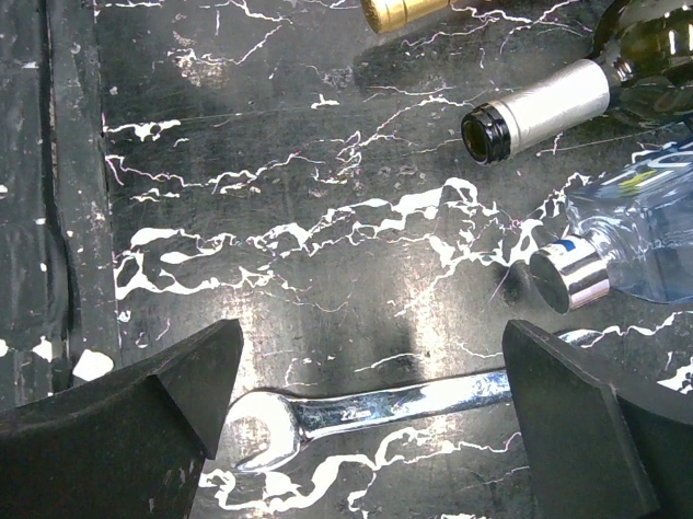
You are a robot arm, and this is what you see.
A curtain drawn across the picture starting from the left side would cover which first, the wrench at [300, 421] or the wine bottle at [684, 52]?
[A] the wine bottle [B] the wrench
[B] the wrench
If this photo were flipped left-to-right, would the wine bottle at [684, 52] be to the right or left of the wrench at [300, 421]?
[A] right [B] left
[B] left
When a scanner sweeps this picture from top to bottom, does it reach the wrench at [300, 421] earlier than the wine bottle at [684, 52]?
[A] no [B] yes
[A] no
